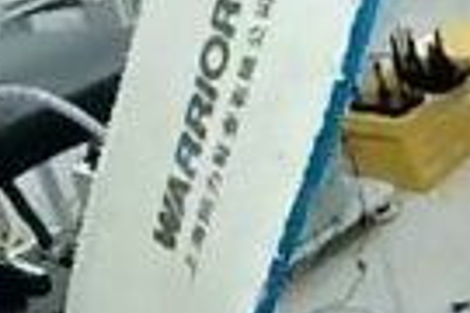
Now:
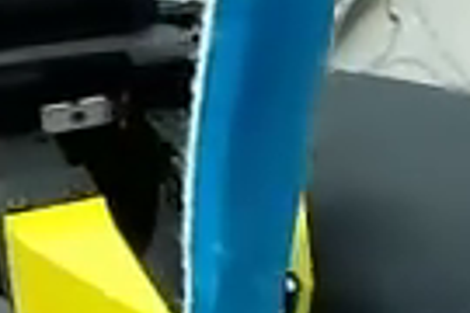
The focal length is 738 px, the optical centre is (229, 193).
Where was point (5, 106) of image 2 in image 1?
moved
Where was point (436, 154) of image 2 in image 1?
out of view
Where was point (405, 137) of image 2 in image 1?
out of view
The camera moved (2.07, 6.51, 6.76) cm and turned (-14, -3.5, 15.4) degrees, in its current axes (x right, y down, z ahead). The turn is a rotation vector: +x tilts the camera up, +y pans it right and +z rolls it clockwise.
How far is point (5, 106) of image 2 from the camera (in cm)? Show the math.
Match in image 1: it moved, so can't triangulate
Estimated depth ~ 17.9 cm
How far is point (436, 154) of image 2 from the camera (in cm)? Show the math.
Match in image 1: out of view, so can't triangulate
Estimated depth ~ 26.9 cm
